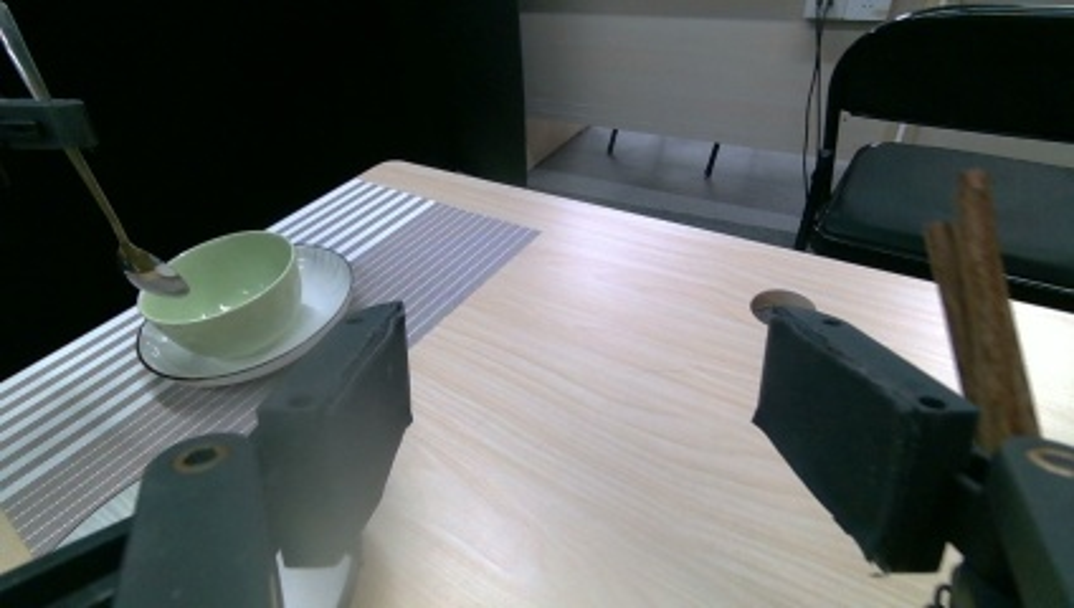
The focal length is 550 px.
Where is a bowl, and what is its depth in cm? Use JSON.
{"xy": [226, 323], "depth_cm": 40.2}
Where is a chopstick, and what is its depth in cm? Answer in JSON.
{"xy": [963, 241], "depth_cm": 15.2}
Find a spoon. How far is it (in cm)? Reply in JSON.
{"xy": [155, 277], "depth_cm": 42.2}
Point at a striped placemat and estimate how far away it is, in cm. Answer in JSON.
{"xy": [94, 414], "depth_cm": 43.6}
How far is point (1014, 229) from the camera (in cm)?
84.0
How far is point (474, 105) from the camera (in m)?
1.578
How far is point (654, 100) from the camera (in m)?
1.624
